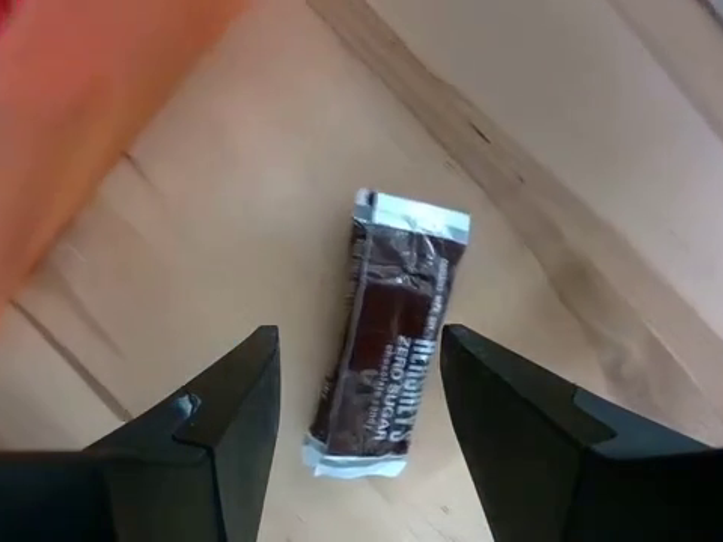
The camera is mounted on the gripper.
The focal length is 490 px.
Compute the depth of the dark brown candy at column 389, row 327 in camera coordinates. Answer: Approximately 0.125 m.
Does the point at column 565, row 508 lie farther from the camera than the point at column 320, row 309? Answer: No.
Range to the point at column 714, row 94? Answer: Approximately 0.130 m.
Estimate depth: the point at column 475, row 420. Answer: Approximately 0.093 m.
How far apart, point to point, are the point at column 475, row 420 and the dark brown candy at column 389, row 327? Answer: Approximately 0.038 m.
